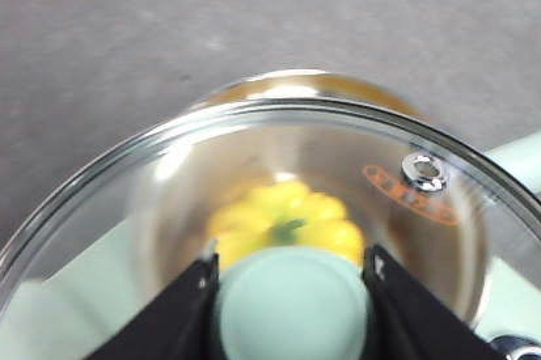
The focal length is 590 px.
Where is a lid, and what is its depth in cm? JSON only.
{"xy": [337, 177], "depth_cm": 16.9}
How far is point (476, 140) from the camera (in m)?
0.45
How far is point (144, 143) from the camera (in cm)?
16.4
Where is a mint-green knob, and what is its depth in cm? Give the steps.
Position in the image: (292, 334)
Endpoints: (212, 332), (368, 332)
Span in the image = 368 − 212 = 156 px
True span ≈ 2.6 cm
Distance from the camera = focal length × true span / span in the image = 590 × 2.6 / 156 = 9.8 cm
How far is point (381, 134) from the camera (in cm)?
17.0
